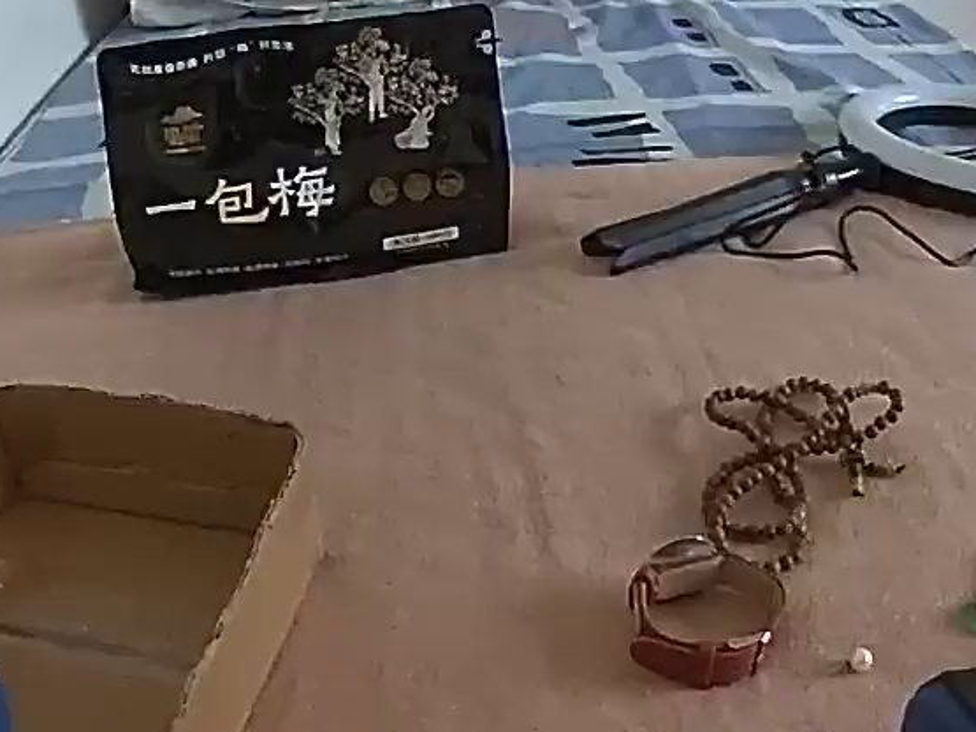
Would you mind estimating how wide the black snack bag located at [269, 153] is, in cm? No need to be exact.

15 cm

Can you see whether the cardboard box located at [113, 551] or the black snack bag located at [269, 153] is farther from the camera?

The black snack bag

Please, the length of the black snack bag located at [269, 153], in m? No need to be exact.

0.23 m

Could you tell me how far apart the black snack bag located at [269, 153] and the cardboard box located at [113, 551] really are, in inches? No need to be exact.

11 in

